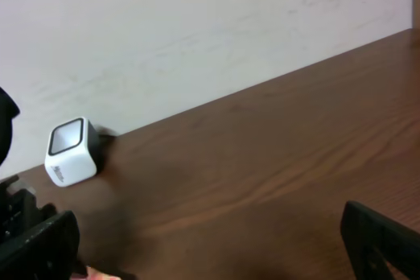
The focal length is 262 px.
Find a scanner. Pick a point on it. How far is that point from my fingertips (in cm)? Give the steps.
Where the fingertips would meet: at (203, 229), depth ≈ 9.5 cm
Scanner: at (71, 151), depth ≈ 47.9 cm
Forward = object depth − fingertip depth = 47.9 − 9.5 = 38.4 cm
Right of the fingertips ≈ -24.5 cm
Down from the fingertips ≈ -0.3 cm
Distance = √(forward² + right² + down²) = √(38.4² + (-24.5)² + (-0.3)²) = 45.6 cm
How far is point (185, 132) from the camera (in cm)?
52.1
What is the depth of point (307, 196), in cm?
29.6
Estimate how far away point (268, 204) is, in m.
0.305
